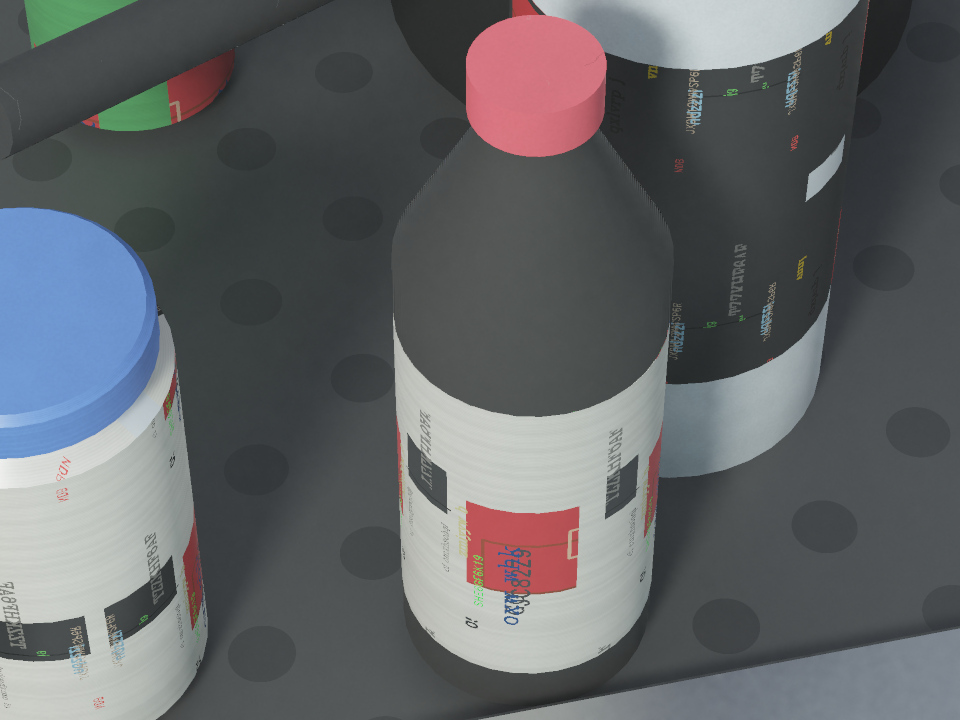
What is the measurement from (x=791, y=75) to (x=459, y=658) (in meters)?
0.172

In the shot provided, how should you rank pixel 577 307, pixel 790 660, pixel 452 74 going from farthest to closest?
pixel 452 74, pixel 790 660, pixel 577 307

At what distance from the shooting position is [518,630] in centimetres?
75.0

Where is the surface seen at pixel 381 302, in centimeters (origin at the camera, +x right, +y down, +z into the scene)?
(-2.8, -1.6, 86.4)

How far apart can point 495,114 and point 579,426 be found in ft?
0.285

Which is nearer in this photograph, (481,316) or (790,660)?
(481,316)

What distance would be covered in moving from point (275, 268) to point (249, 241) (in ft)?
0.043

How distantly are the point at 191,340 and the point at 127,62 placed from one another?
0.374ft

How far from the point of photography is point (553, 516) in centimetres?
71.5

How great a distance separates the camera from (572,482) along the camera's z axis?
0.706 meters

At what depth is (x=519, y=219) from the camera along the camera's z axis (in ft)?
2.155

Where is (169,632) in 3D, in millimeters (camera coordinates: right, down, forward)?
(-77, 67, 748)

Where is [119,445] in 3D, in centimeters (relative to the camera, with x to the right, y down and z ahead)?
(-8.1, 1.9, 68.4)

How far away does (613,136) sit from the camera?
2.388 ft

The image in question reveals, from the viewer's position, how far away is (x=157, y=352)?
2.270 feet

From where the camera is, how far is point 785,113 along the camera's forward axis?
28.49 inches

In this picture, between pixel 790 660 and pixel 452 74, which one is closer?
pixel 790 660

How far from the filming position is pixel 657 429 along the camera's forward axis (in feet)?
2.372

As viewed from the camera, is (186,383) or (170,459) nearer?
(170,459)

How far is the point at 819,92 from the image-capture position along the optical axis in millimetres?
727

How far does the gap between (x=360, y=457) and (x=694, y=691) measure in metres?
0.122

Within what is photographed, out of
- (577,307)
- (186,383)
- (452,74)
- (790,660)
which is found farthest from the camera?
(452,74)

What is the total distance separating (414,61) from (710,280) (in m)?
0.196
